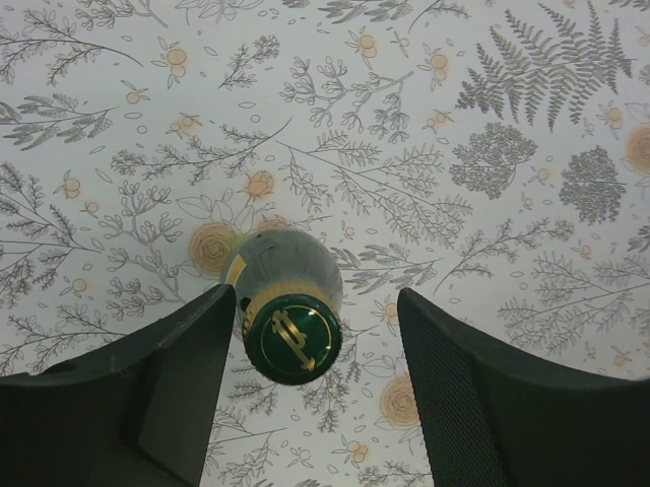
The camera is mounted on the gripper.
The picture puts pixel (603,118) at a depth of 0.322 m.
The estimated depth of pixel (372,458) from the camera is 0.301 m.
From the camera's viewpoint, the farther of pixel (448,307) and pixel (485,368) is pixel (448,307).
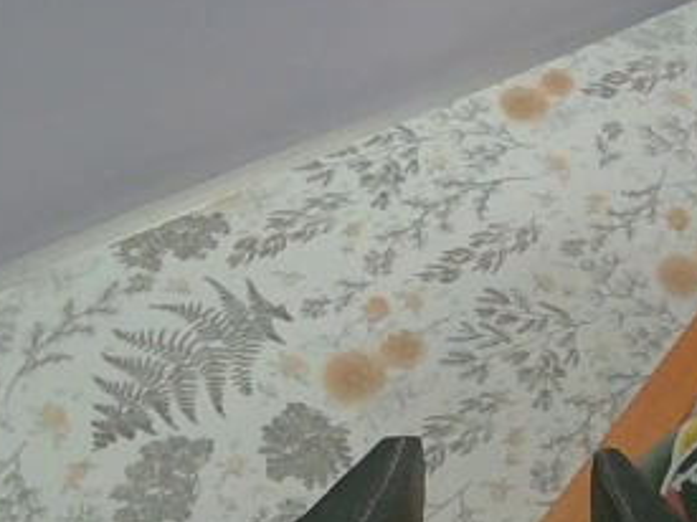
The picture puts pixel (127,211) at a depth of 0.764 m.
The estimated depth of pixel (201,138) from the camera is 0.763 m.
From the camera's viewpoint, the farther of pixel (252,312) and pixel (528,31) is pixel (528,31).
